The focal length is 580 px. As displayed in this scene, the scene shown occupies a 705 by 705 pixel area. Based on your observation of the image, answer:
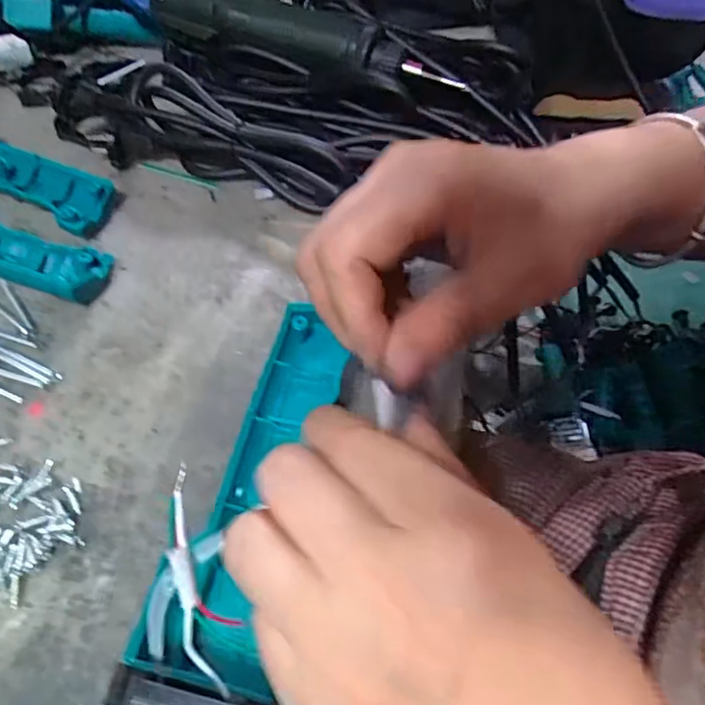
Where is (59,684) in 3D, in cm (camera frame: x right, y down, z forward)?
(-10.7, 12.0, 21.0)

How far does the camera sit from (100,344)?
0.985ft

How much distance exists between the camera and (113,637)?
0.723 feet

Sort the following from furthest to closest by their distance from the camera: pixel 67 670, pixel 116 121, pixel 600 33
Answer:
pixel 600 33
pixel 116 121
pixel 67 670

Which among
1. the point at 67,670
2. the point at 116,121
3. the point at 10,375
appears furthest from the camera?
the point at 116,121

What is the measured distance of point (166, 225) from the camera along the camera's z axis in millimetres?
361

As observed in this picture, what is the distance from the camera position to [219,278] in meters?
0.334

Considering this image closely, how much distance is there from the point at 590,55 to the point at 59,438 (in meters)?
1.108

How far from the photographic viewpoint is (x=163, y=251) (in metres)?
0.343

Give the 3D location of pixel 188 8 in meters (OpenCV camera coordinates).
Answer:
(-0.124, -0.260, 0.416)

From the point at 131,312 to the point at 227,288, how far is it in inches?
2.18

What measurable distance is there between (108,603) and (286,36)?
37.0 cm

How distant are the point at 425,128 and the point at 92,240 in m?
0.235

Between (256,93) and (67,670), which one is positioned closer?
(67,670)

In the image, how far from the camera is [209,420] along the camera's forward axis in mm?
278

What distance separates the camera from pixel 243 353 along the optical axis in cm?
30.2

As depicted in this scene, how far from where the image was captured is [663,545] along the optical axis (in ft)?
1.056

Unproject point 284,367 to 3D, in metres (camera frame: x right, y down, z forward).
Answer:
(-0.032, 0.007, 0.263)

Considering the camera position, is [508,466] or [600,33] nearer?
[508,466]

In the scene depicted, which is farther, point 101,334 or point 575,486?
point 575,486

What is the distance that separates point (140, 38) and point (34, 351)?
34.5cm

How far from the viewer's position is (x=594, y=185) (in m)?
0.212

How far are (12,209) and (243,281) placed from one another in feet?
0.570
